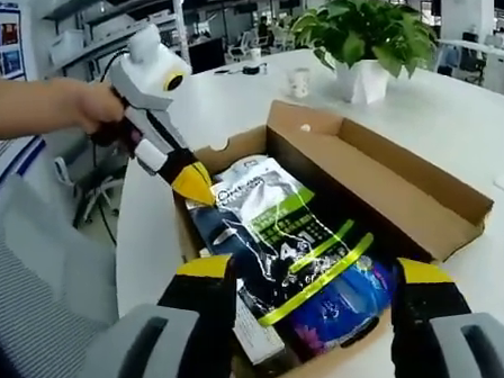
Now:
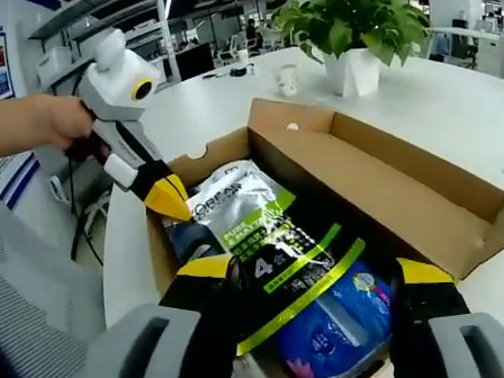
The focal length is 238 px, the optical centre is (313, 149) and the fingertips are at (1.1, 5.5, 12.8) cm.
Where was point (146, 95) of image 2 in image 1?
[176, 87]
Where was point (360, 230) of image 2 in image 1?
[367, 224]
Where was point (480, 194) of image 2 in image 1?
[468, 199]
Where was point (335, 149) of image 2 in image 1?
[343, 150]
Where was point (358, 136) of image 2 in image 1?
[363, 141]
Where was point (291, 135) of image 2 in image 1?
[304, 135]
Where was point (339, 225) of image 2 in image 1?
[352, 221]
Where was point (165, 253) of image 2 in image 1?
[188, 233]
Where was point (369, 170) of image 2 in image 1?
[372, 172]
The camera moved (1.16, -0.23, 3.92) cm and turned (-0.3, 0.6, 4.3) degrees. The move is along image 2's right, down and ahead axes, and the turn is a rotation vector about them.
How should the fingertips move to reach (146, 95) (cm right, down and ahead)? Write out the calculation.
Match in image 1: (176, 87)
Lens distortion: too large to triangulate
Depth ≈ 19.4 cm
Right of the camera ≈ -17.0 cm
Down from the camera ≈ -5.6 cm
From the fingertips = (right, down, depth) - fingertips = (-17.0, -5.6, 19.4) - (1.1, 5.5, 12.8) = (-18.1, -11.1, 6.6) cm
Would closing now pinch that exact spot? no
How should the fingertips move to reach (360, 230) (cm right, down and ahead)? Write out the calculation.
Match in image 1: (367, 224)
Lens distortion: too large to triangulate
Depth ≈ 16.5 cm
Right of the camera ≈ 3.5 cm
Down from the camera ≈ 5.9 cm
From the fingertips = (right, down, depth) - fingertips = (3.5, 5.9, 16.5) - (1.1, 5.5, 12.8) = (2.4, 0.4, 3.7) cm
Would closing now pinch that exact spot? no
